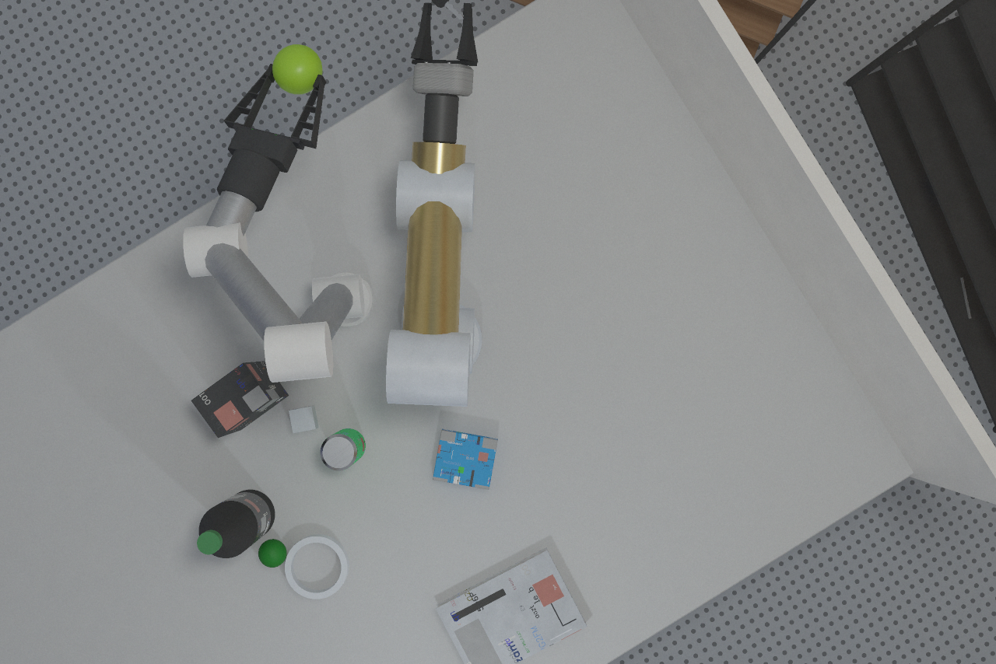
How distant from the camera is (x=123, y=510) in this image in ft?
6.833

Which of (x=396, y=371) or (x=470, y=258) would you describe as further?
(x=470, y=258)

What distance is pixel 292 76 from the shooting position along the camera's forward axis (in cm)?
172.7

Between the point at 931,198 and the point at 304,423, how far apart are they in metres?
1.406

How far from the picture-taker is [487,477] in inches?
80.91

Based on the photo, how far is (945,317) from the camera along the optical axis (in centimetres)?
274.5

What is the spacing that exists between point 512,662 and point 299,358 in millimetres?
764

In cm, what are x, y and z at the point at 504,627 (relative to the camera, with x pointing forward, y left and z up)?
(205.2, -1.0, -44.5)

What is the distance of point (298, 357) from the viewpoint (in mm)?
1497

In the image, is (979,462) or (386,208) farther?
(386,208)

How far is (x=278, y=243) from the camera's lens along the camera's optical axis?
2.086 m

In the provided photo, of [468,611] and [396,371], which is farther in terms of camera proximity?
[468,611]

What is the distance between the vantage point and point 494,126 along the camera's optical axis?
2087 mm

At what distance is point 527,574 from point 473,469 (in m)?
0.179

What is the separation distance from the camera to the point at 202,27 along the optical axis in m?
2.750

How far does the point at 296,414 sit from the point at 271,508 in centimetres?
14.9

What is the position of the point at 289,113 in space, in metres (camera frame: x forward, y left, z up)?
(2.748, 0.420, 0.442)

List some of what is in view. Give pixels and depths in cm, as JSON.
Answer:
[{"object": "ball", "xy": [272, 553], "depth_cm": 204.0}]
